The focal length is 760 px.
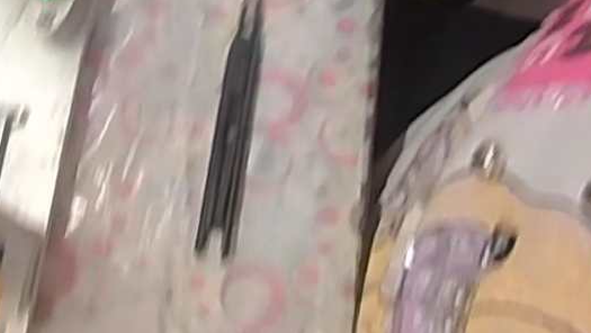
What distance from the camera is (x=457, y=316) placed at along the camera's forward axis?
0.288 m

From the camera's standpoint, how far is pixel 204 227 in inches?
15.91

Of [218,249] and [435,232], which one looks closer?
[435,232]

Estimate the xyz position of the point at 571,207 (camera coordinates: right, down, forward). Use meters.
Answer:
(0.088, 0.013, 0.259)

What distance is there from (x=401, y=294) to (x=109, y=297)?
6.15 inches

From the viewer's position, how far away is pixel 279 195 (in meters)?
0.409

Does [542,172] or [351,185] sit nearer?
[542,172]

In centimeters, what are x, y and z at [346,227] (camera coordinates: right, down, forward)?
(2.6, 3.2, 40.8)

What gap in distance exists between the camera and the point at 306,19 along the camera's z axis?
1.427ft

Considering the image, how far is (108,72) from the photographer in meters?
0.418

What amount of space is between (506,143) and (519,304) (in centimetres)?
6.1

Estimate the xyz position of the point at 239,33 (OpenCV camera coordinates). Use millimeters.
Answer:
(-32, -75, 424)

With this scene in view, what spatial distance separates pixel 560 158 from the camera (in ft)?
0.875

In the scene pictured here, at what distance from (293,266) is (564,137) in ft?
0.570

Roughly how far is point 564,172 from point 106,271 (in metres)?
0.233

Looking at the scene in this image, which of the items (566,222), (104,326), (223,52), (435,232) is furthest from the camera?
(223,52)

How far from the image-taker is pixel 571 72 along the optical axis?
0.902ft

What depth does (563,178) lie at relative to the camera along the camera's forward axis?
0.263 m

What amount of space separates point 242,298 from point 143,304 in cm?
5.1

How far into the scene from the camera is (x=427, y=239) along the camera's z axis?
0.314 meters

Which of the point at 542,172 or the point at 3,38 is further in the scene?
the point at 3,38

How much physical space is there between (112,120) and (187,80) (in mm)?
48

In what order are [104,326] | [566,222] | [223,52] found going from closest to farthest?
[566,222]
[104,326]
[223,52]
